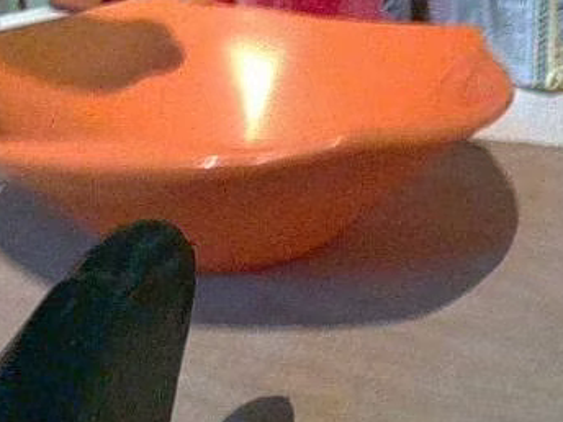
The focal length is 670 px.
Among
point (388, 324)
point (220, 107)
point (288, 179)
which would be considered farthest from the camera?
point (220, 107)

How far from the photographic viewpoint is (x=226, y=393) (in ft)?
0.510

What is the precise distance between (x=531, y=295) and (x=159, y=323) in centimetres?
13.7

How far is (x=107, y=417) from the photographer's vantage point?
0.228ft

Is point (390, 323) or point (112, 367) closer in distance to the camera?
point (112, 367)

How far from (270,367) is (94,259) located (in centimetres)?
8.6

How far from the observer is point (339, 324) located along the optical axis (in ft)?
0.583

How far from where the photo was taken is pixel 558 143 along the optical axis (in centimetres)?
32.0

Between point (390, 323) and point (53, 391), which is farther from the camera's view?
point (390, 323)

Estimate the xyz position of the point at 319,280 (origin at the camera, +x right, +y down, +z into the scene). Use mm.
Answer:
(11, 20, 196)

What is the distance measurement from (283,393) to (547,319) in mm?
77

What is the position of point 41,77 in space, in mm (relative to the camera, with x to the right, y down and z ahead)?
(-89, -50, 260)

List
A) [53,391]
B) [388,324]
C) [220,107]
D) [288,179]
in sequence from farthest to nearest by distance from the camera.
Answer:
[220,107], [388,324], [288,179], [53,391]

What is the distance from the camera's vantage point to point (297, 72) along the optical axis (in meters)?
0.281

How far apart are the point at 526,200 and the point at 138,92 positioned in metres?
0.163

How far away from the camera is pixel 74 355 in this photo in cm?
6.9

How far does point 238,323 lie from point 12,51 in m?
0.146

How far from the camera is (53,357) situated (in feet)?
0.225

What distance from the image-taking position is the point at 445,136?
0.468ft

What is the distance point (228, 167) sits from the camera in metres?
0.130

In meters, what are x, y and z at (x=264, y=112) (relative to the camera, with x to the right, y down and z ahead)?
(-0.007, -0.041, 0.281)

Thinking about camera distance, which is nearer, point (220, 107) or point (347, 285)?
point (347, 285)

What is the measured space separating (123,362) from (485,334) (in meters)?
0.123
